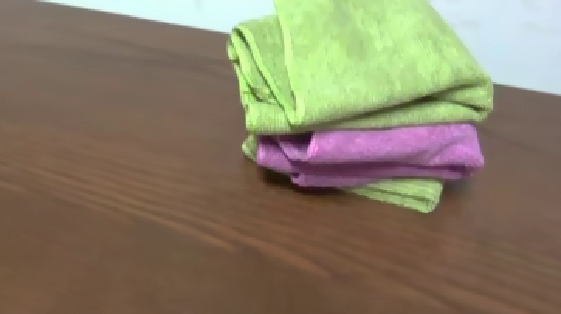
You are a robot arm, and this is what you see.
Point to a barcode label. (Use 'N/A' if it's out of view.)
N/A

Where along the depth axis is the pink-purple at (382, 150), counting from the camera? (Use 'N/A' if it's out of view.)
It's roughly 33.6 centimetres from the lens.

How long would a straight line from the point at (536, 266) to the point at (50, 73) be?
They're about 46.5 centimetres apart.

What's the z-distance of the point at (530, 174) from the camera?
Roughly 44.6 centimetres.

